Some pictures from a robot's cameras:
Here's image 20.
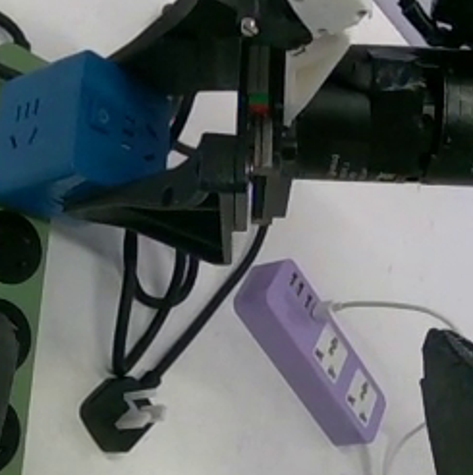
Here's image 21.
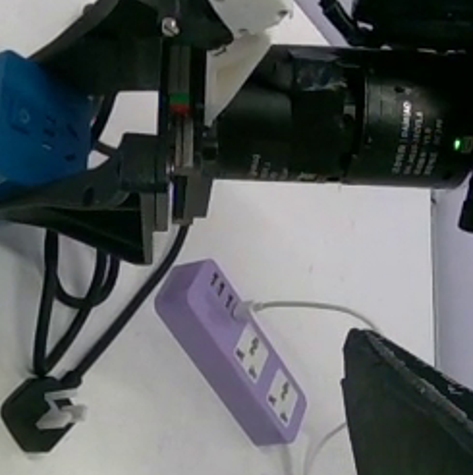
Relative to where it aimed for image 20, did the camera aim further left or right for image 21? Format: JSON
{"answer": "right"}

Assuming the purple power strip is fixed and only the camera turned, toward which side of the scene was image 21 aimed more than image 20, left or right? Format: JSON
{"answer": "right"}

